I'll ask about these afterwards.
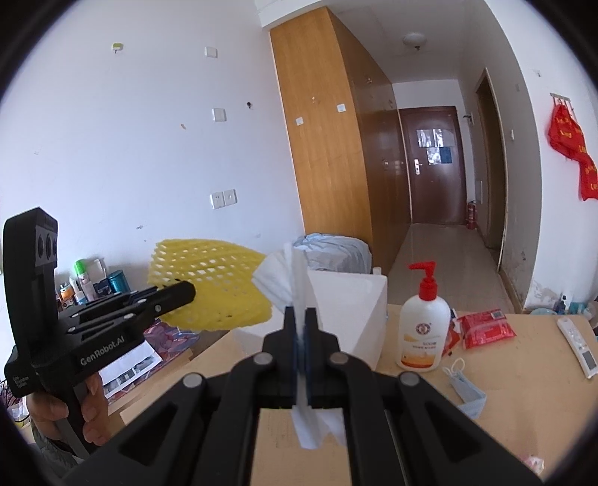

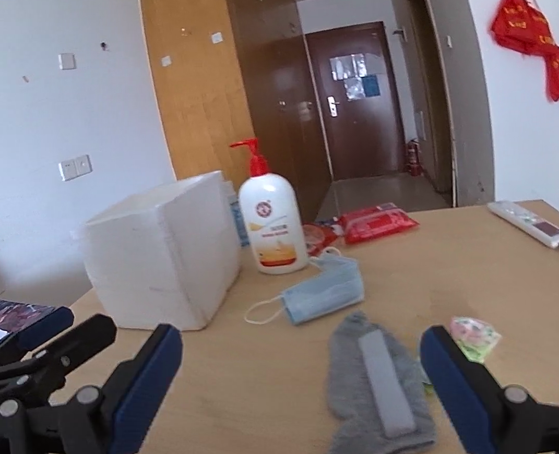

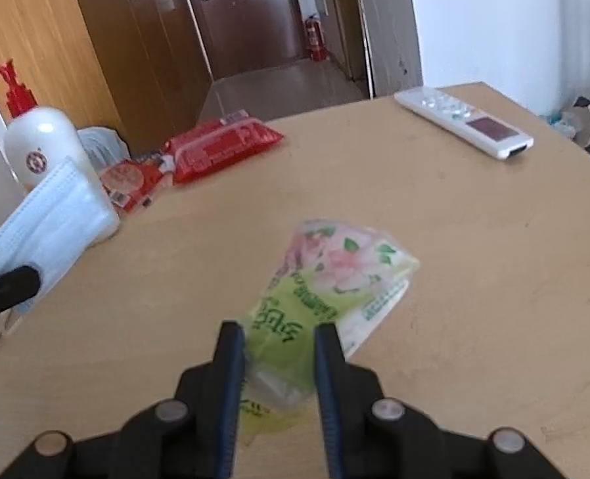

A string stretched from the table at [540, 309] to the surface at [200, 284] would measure 0.230 m.
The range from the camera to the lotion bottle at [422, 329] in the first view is 0.286 m.
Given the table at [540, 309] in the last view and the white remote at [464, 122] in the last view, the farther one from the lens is the white remote.
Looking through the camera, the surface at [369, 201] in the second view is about 3.132 m away.
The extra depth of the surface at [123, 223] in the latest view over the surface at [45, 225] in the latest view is 0.186 m.
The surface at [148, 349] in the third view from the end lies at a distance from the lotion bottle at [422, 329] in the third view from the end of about 0.627 m.
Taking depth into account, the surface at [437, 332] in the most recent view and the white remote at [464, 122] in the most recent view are 0.243 m apart.
